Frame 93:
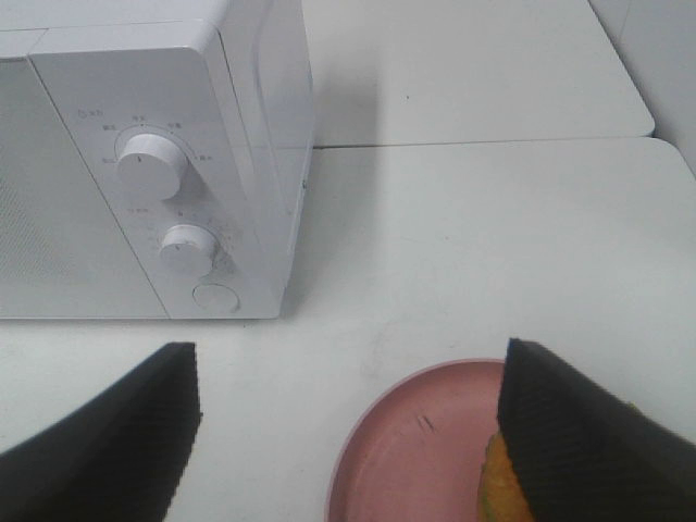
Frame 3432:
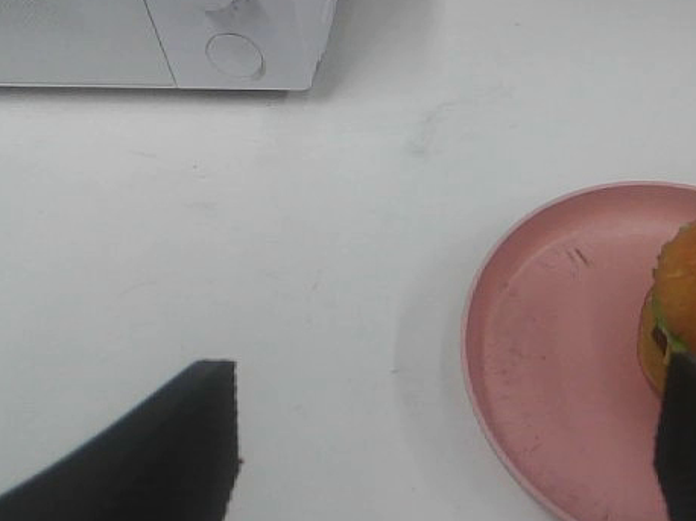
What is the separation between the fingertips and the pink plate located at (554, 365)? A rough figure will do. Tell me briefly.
I estimate 279 mm.
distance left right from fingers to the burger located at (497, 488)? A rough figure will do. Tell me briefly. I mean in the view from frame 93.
About 80 mm to the right.
